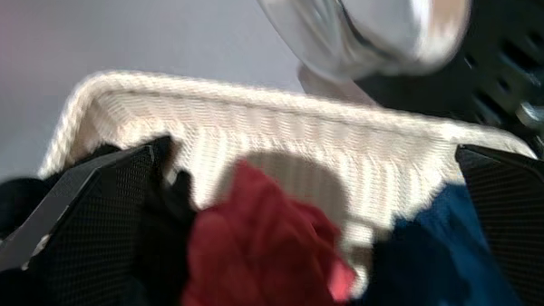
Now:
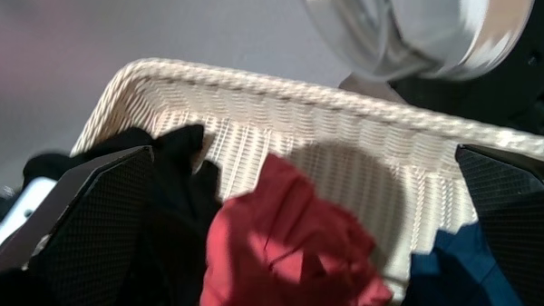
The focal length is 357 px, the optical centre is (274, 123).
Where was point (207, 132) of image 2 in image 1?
[173, 140]
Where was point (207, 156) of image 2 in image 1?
[176, 163]
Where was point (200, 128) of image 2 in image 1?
[168, 138]
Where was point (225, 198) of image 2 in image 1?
[197, 202]
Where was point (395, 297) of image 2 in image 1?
[360, 277]
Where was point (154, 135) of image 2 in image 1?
[121, 146]
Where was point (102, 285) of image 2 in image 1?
on the gripper
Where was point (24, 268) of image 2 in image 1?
on the gripper
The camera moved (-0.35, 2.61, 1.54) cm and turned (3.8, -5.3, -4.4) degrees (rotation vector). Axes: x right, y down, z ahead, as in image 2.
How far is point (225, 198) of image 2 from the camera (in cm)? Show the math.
Match in image 1: (197, 202)
Lens distortion: small
Corrected for the turn = (197, 202) rotated by (-3.8, 5.3, 4.4) degrees = (223, 221)
Disparity in y = 221 - 198 = 23 px
Pixels from centre = 221 - 123 = 98 px
Depth = (focal length · move down - pixels from centre · move ahead) / disparity = (357 · 2.61 - 98 · 1.54) / 23 = (931.77 - 150.92) / 23 = 780.85 / 23 = 34.0 cm
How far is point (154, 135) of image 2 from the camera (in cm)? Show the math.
Match in image 1: (121, 146)
Lens distortion: small
Corrected for the turn = (121, 146) rotated by (-3.8, 5.3, 4.4) degrees = (156, 158)
Disparity in y = 158 - 135 = 23 px
Pixels from centre = 158 - 123 = 35 px
Depth = (focal length · move down - pixels from centre · move ahead) / disparity = (357 · 2.61 - 35 · 1.54) / 23 = (931.77 - 53.9) / 23 = 877.87 / 23 = 38.2 cm
